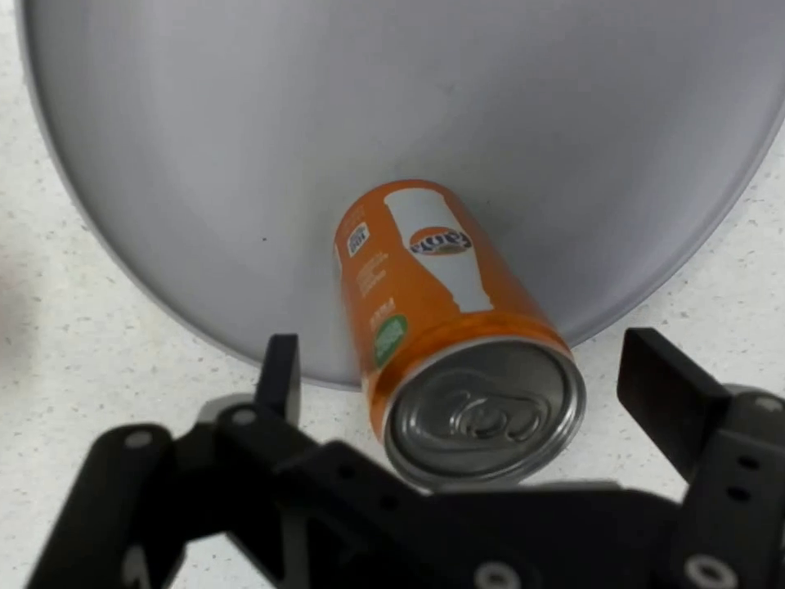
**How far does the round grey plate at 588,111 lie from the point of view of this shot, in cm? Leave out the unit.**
22.5

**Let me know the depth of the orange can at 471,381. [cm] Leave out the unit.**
15.2

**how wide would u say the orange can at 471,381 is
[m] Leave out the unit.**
0.052

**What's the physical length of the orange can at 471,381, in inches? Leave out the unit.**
4.1

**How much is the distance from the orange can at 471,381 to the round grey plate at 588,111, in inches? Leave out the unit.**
5.1

